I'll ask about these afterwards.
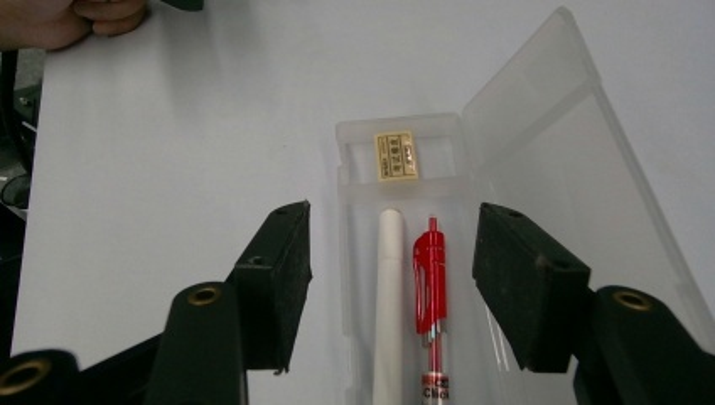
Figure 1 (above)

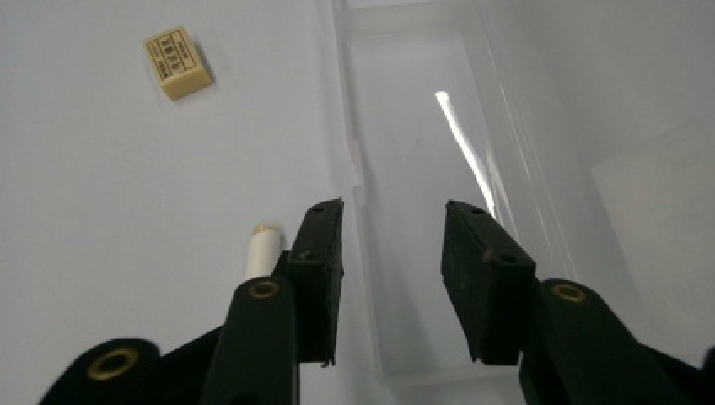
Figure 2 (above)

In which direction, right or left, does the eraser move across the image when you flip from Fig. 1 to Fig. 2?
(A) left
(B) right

(A) left

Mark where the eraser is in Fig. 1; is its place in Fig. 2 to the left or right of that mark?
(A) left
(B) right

(A) left

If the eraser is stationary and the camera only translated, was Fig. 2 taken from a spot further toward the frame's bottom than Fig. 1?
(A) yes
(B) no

(A) yes

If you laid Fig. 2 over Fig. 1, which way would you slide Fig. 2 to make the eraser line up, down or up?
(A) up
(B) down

(B) down

